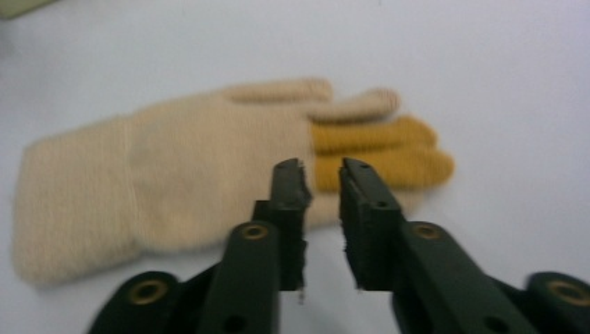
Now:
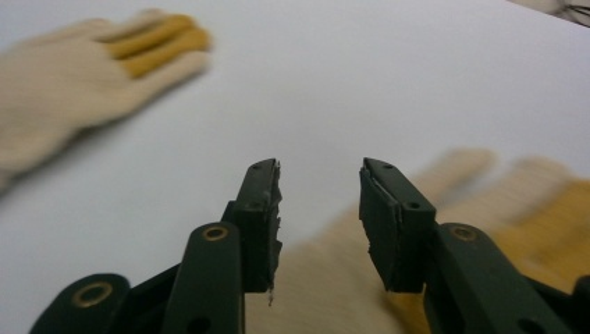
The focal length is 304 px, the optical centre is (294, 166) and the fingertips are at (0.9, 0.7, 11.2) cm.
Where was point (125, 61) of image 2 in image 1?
[326, 158]
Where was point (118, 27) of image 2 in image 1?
[338, 107]
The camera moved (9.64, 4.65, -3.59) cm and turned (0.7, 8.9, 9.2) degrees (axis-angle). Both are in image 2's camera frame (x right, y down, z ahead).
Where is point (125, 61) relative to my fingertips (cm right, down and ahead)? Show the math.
Match in image 1: (326, 158)
Lens distortion: small
With the camera's turn undone = (326, 158) rotated by (-0.7, -8.9, -9.2) degrees = (277, 161)
Parallax in x = 277 - 125 = 152 px
Pixels from centre = 277 - 294 = -17 px
Depth = (focal length * move right - pixels from centre * move ahead) / parallax = (304 * 9.64 - (-17) * (-3.59)) / 152 = (2930.56 - 61.03) / 152 = 2869.53 / 152 = 18.9 cm
Right of the camera = (x - centre x) * depth / focal length = (125 - 294) * 18.9 / 304 = -10.5 cm
Down from the camera = (y - centre y) * depth / focal length = (61 - 166) * 18.9 / 304 = -6.5 cm
From the fingertips = (right, down, depth) - fingertips = (-10.5, -6.5, 18.9) - (0.9, 0.7, 11.2) = (-11.4, -7.2, 7.7) cm
If I closed now, would that point be between the fingertips? no
